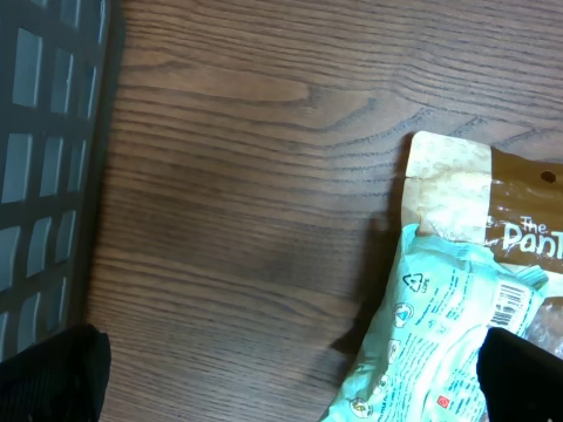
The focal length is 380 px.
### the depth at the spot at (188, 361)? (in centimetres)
25.1

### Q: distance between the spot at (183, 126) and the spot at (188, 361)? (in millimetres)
153

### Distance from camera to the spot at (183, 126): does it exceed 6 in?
Yes.

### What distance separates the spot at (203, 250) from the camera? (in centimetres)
24.2

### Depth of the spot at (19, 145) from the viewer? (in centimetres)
14.2

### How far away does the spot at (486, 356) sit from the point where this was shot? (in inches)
3.5

